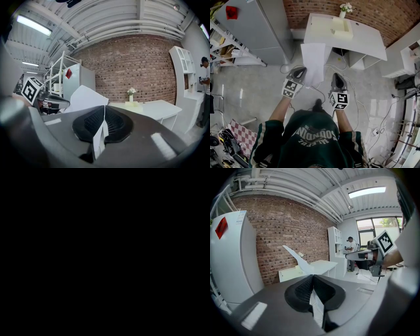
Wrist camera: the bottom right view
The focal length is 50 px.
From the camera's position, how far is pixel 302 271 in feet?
2.701

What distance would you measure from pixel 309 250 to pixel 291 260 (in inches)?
21.14

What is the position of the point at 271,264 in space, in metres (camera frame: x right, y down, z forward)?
(-0.801, 0.253, 0.736)

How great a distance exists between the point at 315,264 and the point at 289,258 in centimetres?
61.4

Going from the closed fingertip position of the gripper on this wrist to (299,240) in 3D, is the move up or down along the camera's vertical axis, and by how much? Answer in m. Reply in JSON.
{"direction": "up", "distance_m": 0.309}

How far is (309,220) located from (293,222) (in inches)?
21.27

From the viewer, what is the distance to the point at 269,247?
0.718 metres

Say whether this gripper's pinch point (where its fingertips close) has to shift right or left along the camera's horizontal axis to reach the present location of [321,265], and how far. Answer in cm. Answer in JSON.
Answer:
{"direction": "right", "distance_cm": 15.7}

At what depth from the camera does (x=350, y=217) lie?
81.17 inches

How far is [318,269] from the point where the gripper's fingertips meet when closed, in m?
0.857

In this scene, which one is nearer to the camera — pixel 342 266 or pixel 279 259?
pixel 279 259

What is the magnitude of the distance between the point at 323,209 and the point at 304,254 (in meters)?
1.690

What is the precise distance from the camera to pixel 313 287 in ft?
0.331

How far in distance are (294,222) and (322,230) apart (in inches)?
40.97

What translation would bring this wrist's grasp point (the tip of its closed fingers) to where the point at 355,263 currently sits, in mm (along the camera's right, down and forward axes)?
(190, 6, 86)

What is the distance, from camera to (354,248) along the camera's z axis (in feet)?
5.316

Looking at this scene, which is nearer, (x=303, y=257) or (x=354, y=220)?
(x=303, y=257)

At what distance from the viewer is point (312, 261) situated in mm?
1398

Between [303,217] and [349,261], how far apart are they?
2653 millimetres

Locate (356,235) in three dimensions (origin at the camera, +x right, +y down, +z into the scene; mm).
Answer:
(2190, -814, 2045)

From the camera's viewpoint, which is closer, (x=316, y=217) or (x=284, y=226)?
(x=284, y=226)

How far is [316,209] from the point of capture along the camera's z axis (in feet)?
4.849

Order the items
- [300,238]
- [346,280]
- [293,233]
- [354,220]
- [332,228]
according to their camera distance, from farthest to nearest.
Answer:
[354,220] > [332,228] > [346,280] > [300,238] > [293,233]

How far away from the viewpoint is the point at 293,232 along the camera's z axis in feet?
3.363

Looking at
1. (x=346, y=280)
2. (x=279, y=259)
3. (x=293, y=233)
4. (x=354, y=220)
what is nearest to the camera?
(x=279, y=259)

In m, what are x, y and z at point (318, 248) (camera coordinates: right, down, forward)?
(0.136, -0.104, 1.584)

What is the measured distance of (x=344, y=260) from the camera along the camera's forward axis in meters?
1.507
